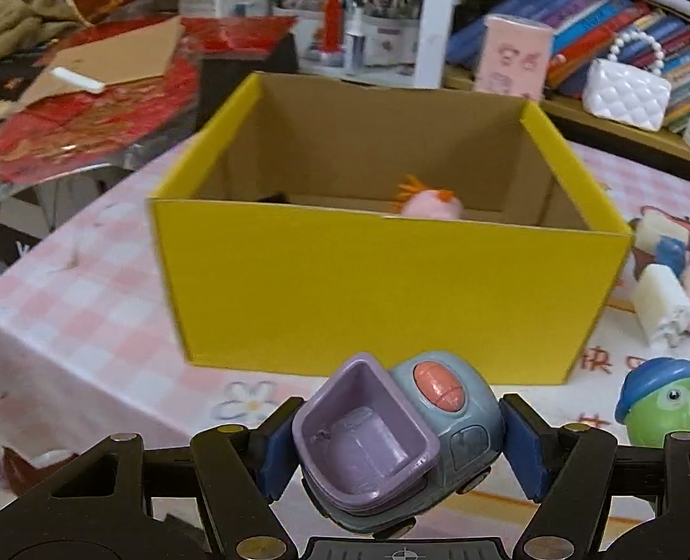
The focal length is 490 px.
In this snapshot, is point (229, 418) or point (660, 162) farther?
point (660, 162)

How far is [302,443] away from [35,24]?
112.0 centimetres

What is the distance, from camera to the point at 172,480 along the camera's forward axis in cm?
9.0

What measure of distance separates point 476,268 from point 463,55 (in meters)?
0.583

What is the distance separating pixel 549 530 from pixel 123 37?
89.5 centimetres

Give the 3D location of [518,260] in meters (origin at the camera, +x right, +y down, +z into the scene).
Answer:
(0.082, -0.009, 0.223)

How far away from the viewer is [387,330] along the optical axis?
257mm

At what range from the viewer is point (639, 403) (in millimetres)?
166

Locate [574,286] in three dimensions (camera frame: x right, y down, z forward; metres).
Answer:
(0.117, 0.003, 0.232)

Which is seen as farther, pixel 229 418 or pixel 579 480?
pixel 229 418

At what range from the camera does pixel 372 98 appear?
15.10 inches

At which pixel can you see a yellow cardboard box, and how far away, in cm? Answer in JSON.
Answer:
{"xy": [385, 288], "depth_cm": 23.8}

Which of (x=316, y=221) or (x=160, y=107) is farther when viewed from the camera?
(x=160, y=107)

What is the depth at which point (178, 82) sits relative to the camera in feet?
1.991

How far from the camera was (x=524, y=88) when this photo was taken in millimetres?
518

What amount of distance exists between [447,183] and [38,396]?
39.5 cm

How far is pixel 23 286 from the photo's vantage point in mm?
335

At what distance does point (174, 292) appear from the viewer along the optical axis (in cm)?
24.9
